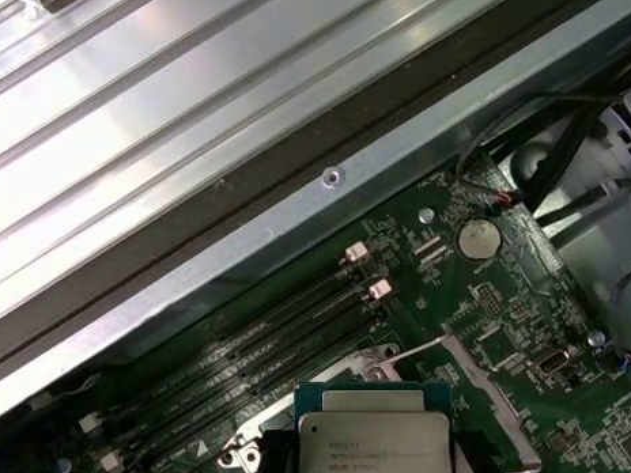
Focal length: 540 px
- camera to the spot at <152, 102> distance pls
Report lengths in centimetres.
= 29.0
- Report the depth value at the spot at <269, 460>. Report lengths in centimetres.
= 13.6
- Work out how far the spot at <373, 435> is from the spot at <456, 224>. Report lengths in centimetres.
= 14.1
